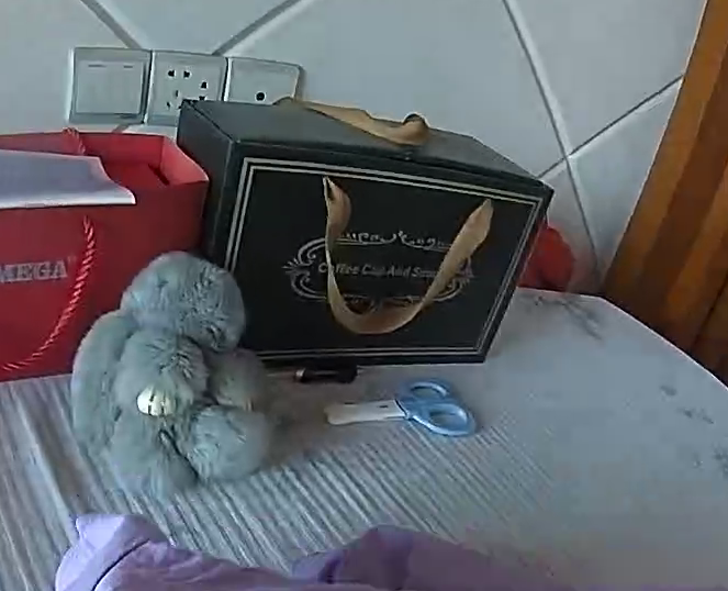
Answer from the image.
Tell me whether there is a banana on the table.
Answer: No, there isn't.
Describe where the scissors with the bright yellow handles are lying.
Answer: On the table, but their handles are blue.
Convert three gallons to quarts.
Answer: 12 quarts
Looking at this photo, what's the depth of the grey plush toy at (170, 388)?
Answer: 36.5 cm
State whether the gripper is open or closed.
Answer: No gripper can be made out in the photo, so I can't tell if it is open or closed.
